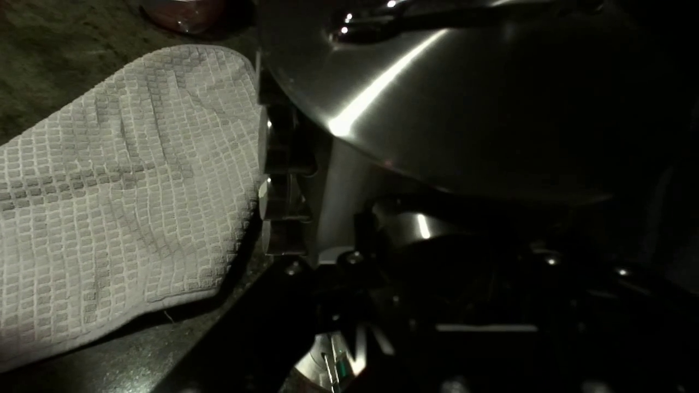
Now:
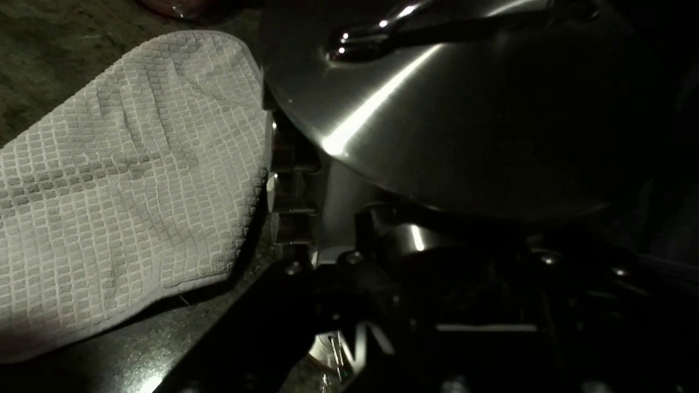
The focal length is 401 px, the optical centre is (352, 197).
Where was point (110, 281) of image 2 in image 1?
[92, 294]
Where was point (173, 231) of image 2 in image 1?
[162, 243]
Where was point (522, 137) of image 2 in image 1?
[534, 139]
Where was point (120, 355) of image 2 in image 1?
[97, 373]
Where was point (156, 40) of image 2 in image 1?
[159, 52]
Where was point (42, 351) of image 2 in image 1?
[12, 366]
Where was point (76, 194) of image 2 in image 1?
[65, 201]
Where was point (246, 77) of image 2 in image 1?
[247, 92]
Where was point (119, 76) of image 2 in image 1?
[119, 86]
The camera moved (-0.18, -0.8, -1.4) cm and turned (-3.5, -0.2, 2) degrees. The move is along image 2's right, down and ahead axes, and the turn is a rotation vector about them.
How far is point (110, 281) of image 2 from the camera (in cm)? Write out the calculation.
In image 1: (92, 294)
Lens distortion: small
Corrected for the turn = (92, 294) rotated by (3.5, 0.2, -2) degrees = (101, 277)
Disparity in x = 101 − 110 = -9 px, too small to triangulate
Estimated depth ≈ 42.6 cm
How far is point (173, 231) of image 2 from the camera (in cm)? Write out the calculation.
In image 1: (162, 243)
Lens distortion: small
Corrected for the turn = (162, 243) rotated by (3.5, 0.2, -2) degrees = (166, 225)
Disparity in x = 166 − 173 = -7 px, too small to triangulate
Estimated depth ≈ 45.5 cm
